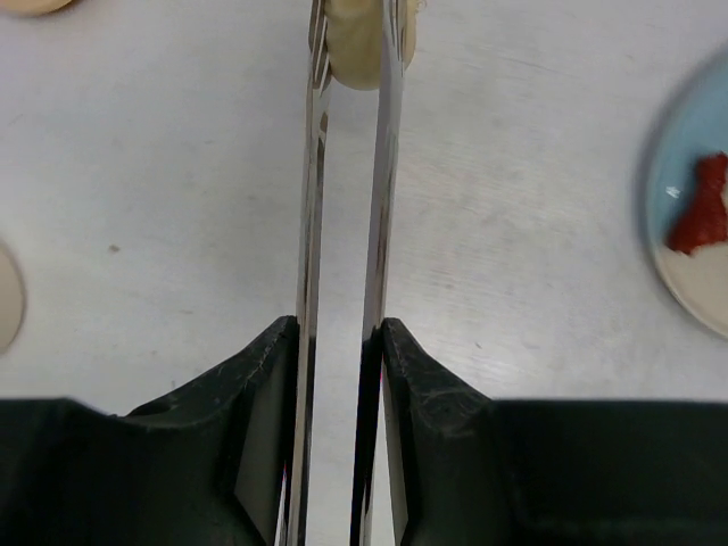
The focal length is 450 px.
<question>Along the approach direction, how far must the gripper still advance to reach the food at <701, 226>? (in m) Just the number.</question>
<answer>0.118</answer>
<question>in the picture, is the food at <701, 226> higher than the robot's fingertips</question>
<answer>yes</answer>
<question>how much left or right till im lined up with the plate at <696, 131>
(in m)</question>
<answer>right by 0.222</answer>
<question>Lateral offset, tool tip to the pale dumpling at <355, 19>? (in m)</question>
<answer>right by 0.005</answer>
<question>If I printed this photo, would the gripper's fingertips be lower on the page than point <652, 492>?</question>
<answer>no</answer>
